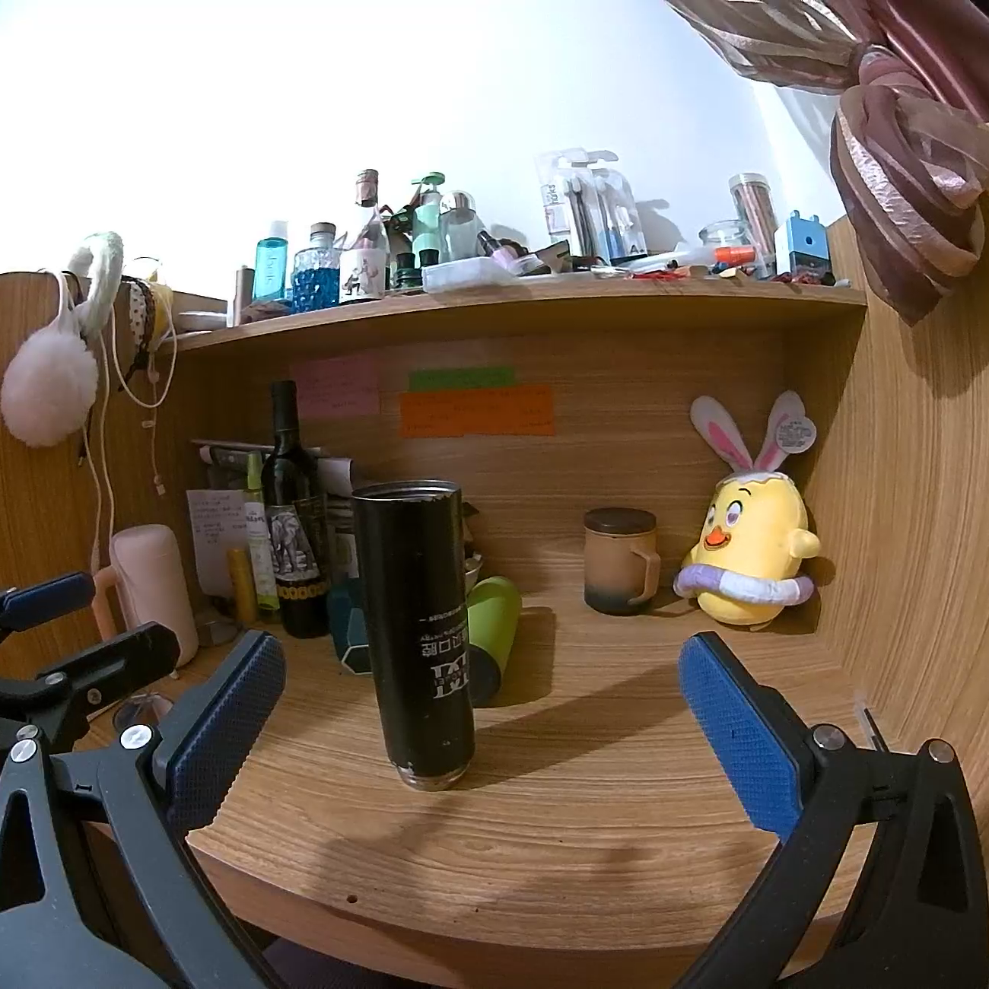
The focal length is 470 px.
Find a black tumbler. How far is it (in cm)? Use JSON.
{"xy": [410, 523], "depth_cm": 24.3}
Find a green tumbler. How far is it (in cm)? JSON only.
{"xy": [494, 602], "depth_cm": 46.7}
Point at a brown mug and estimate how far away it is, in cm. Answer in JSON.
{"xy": [621, 537], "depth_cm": 51.8}
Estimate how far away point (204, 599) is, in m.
0.573
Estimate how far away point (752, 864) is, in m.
0.181
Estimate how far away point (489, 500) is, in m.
0.641
